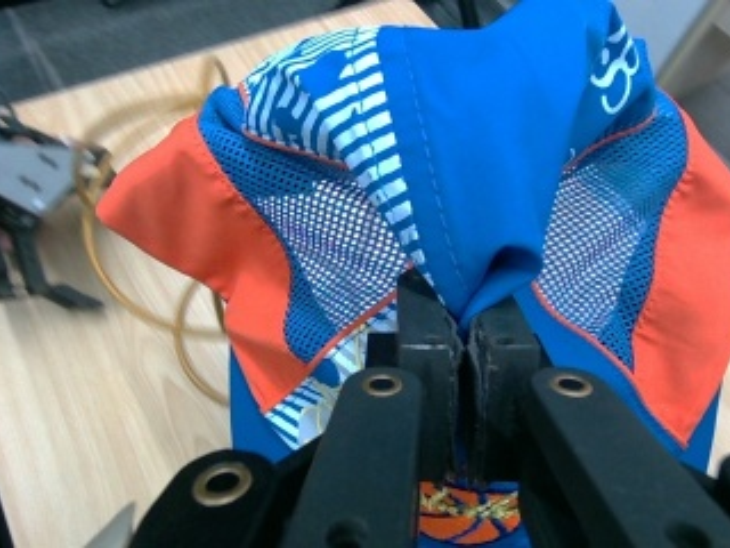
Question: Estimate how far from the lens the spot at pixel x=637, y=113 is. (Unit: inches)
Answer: 4.3 inches

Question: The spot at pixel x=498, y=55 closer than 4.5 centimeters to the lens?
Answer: no

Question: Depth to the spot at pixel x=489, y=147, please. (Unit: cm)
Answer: 9.0 centimeters

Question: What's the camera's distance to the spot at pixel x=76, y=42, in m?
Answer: 1.404 meters

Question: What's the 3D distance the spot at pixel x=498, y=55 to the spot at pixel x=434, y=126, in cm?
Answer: 2.0 centimeters

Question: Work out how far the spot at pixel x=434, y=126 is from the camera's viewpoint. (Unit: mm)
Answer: 91 millimeters

